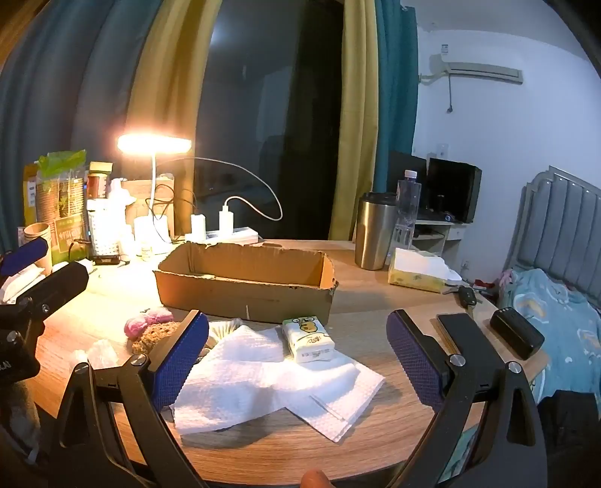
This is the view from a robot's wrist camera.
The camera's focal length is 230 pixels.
<question>open cardboard box visible? (yes/no)</question>
<answer>Yes</answer>
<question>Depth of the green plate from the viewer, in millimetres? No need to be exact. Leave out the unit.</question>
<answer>Not in this picture</answer>
<question>More than 100 mm between the camera and the tissue pack @ x=308, y=337? (yes/no)</question>
<answer>Yes</answer>
